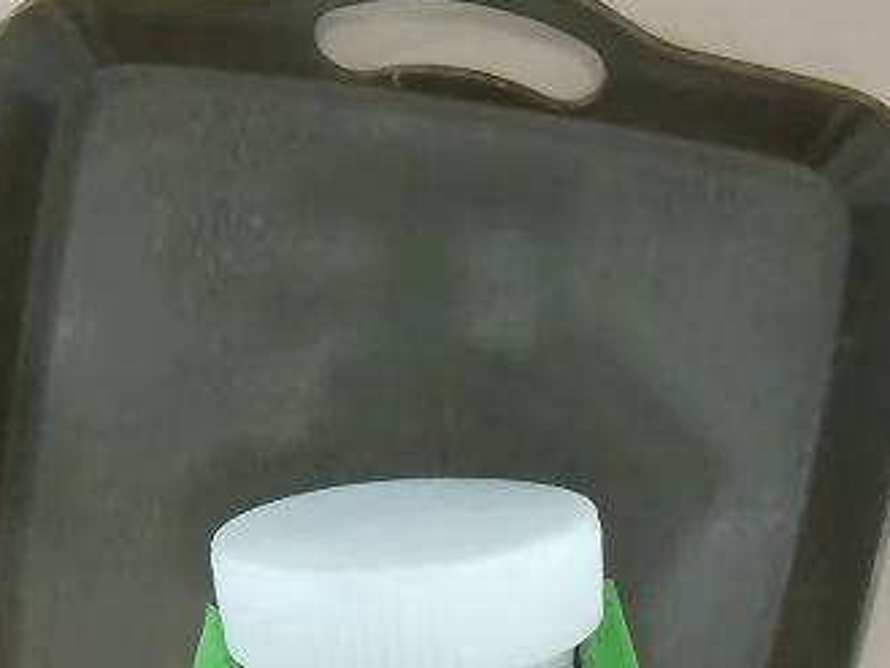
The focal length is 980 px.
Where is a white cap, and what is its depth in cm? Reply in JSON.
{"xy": [390, 585], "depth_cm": 11.6}
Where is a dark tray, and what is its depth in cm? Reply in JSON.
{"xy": [252, 271], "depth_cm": 29.1}
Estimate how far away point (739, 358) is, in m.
0.280
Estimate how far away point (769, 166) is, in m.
0.273
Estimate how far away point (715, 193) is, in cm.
27.6
